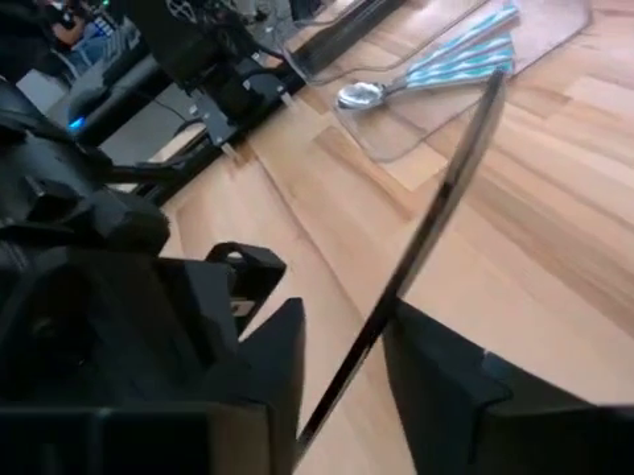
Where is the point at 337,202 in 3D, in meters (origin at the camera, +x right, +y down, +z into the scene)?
(0.020, -0.034, 0.416)

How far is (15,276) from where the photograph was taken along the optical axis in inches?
4.42

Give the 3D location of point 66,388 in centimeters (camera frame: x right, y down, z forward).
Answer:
(-6.5, 3.9, 10.8)

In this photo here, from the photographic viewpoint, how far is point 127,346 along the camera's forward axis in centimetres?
10.5

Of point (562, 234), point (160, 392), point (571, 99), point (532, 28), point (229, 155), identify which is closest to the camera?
point (160, 392)

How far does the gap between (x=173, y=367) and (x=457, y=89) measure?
0.395 m

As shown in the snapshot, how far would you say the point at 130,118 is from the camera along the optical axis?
991 mm

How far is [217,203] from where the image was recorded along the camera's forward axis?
21.26 inches

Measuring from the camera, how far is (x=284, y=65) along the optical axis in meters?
0.632

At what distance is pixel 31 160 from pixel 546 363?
263 millimetres

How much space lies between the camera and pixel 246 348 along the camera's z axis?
74 mm

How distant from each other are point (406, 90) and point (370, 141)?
0.067m

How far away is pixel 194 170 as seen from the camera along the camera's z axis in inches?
24.32

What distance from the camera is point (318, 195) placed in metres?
0.437

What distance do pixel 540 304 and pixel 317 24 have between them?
58.1cm

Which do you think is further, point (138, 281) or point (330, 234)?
point (330, 234)

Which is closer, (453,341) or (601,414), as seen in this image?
(601,414)
